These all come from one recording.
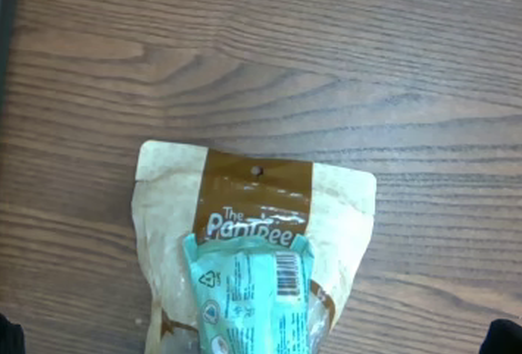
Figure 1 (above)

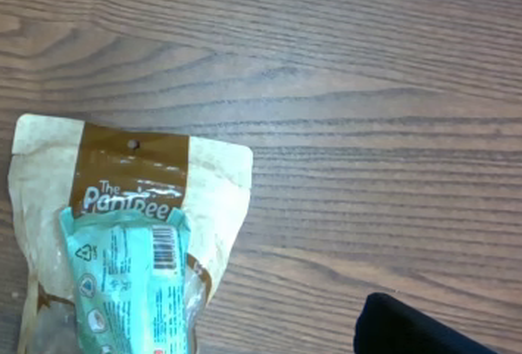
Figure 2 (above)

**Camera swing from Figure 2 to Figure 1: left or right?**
left

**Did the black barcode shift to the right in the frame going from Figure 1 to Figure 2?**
no

